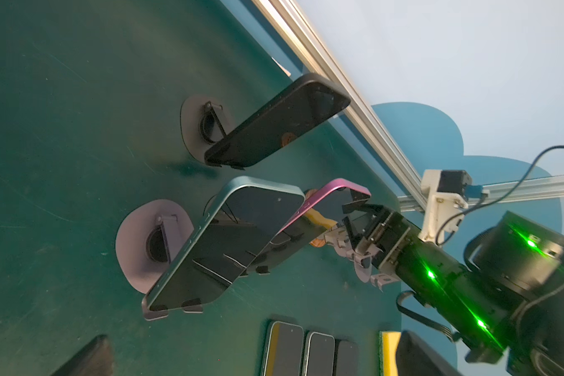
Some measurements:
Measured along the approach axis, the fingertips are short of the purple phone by fifteen centimetres.
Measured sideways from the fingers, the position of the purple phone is five centimetres to the right.
